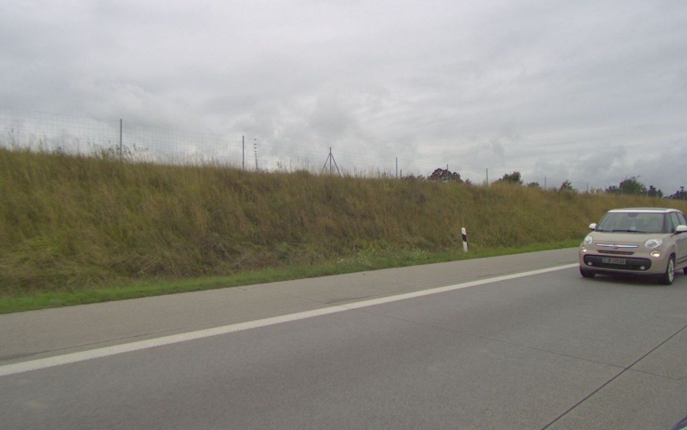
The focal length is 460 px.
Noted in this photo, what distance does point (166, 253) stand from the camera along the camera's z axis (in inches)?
479

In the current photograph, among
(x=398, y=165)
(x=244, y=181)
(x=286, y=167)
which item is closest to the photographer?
(x=244, y=181)

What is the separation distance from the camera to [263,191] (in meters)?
17.6

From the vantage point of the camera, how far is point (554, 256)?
643 inches

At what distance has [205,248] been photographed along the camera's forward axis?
13270 mm

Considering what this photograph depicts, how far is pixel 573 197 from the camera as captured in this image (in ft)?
129

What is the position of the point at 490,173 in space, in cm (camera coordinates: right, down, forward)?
(1010, -281, 3328)

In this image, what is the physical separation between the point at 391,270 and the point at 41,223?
8890 millimetres

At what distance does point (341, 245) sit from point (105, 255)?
27.3 ft

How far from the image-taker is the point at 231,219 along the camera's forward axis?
48.8 ft

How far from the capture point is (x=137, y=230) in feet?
40.7

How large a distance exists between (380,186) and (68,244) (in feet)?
48.5

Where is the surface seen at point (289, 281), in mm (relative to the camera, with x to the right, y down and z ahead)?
(-1161, 1370, 9957)

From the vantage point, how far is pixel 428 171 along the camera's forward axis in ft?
93.1

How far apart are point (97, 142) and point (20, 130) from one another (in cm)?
211

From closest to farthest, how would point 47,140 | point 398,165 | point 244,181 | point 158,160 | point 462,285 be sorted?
1. point 462,285
2. point 47,140
3. point 158,160
4. point 244,181
5. point 398,165

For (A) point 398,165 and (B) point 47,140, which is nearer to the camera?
(B) point 47,140

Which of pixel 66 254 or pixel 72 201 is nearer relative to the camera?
pixel 66 254

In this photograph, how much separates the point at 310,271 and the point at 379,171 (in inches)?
583

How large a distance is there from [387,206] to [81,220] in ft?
43.3

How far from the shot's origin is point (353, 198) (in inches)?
817

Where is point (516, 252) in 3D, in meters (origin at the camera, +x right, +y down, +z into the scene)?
(6.38, 1.34, 17.95)

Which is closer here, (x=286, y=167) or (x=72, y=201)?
(x=72, y=201)
